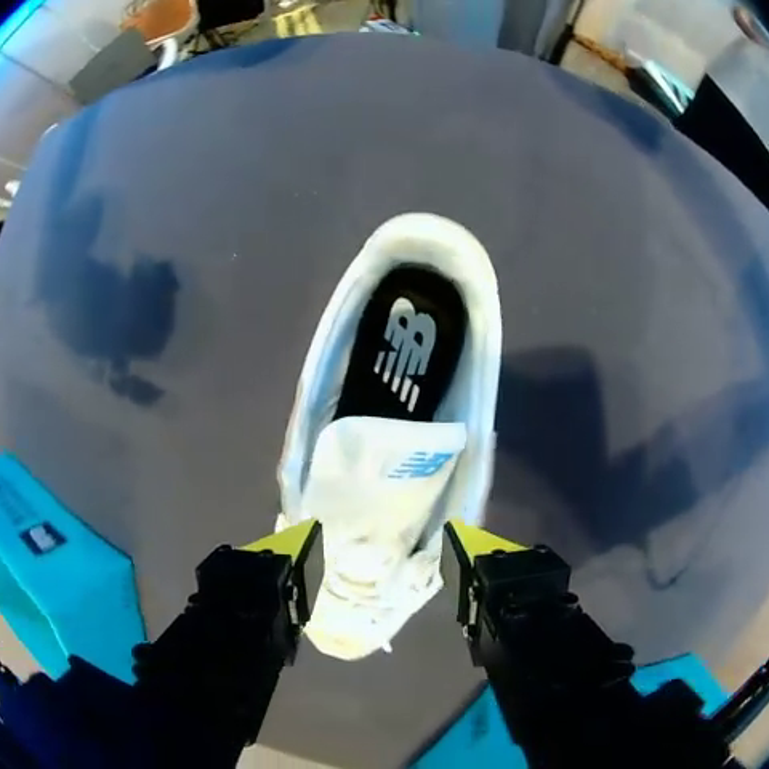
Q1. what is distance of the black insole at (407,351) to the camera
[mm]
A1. about 191 mm

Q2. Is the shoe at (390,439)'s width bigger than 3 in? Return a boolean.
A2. true

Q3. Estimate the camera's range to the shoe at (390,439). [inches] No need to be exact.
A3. about 5 in

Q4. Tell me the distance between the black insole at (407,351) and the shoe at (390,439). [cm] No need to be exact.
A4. about 8 cm

